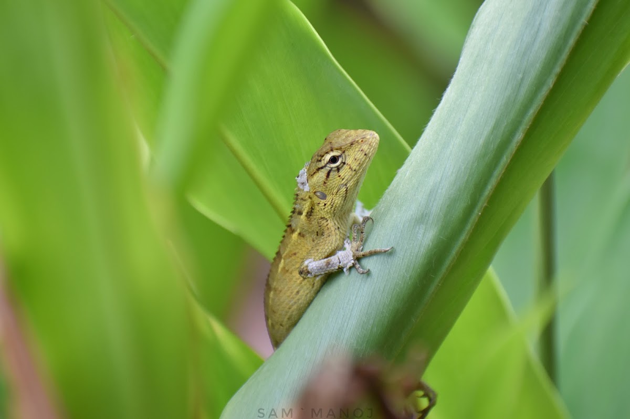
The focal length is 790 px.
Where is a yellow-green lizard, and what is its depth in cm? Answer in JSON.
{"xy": [319, 228], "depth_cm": 18.3}
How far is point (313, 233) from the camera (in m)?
0.18
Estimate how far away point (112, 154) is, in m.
0.09
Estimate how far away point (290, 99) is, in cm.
15.0
